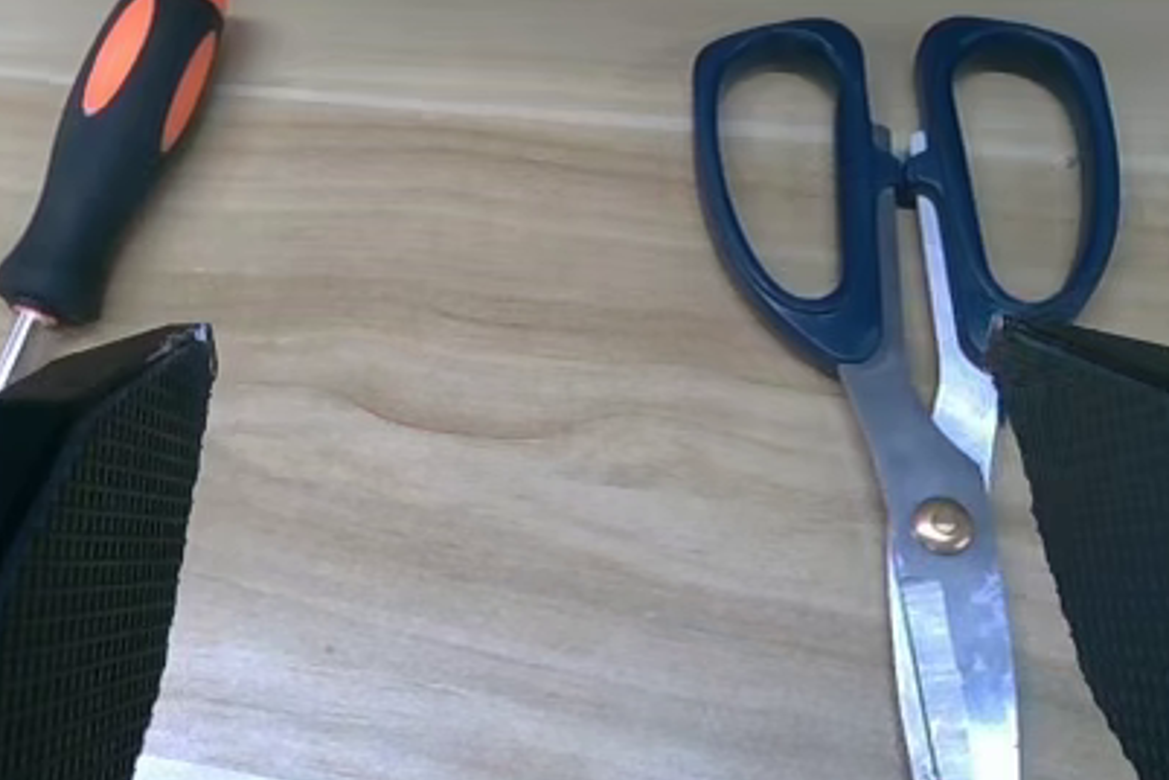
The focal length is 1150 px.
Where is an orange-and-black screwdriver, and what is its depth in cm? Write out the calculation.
Pixel: (111, 132)
Edges: (51, 159), (140, 202)
Apparent size = sqrt((140 - 51)**2 + (202 - 159)**2) = 99 px
Physical size ~ 2.2 cm
Depth = focal length * physical size / apparent size = 1150 * 2.2 / 99 = 25.6 cm
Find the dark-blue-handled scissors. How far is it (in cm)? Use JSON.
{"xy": [943, 574], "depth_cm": 19.4}
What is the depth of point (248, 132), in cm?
26.4
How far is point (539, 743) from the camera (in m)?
0.19
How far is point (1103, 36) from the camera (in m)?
0.25
